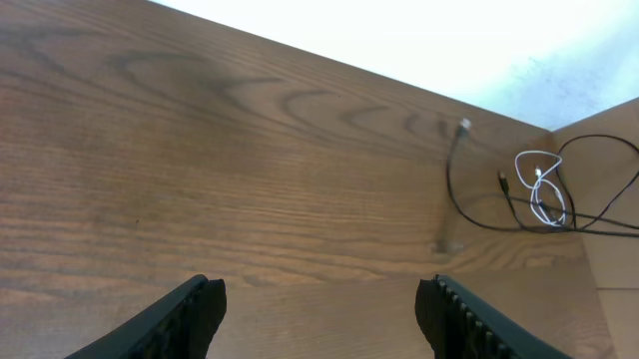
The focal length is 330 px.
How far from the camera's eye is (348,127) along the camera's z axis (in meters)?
0.51

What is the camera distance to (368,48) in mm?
519

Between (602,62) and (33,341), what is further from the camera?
(602,62)

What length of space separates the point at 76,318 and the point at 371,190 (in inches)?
14.93

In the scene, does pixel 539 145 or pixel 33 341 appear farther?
pixel 539 145

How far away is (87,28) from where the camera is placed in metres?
0.36

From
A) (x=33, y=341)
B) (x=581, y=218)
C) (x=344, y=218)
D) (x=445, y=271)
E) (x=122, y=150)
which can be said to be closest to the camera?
(x=33, y=341)

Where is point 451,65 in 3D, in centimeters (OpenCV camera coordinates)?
(23.2, -20.5, 57.8)

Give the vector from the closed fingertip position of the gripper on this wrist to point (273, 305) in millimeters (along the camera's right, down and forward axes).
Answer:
(-56, 112, 279)

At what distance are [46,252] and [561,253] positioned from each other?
35.92 inches

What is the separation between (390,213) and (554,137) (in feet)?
2.19

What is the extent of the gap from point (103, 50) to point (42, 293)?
25.8cm

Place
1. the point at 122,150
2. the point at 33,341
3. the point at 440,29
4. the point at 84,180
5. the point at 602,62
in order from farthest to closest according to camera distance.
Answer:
the point at 602,62 → the point at 440,29 → the point at 122,150 → the point at 84,180 → the point at 33,341

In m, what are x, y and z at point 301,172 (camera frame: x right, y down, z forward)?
(-0.029, -0.011, 0.445)

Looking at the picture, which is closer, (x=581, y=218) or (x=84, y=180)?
(x=84, y=180)

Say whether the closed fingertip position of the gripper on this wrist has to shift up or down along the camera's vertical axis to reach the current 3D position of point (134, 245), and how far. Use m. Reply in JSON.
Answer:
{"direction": "down", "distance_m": 0.032}

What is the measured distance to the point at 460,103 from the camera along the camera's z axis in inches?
27.41

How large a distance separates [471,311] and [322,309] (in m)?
0.36

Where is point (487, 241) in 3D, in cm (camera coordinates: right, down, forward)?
(31.1, 11.6, 60.6)

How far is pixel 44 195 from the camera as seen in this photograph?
298 millimetres

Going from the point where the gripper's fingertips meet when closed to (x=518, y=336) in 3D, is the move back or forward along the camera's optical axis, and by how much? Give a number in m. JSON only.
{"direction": "back", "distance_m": 0.034}

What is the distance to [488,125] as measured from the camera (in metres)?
0.73

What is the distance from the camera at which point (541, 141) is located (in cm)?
83.9

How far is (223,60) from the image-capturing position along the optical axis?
43.4 cm

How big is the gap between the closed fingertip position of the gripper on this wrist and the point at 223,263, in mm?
293

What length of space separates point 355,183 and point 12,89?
0.40 meters

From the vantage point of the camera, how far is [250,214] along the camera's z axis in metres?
0.39
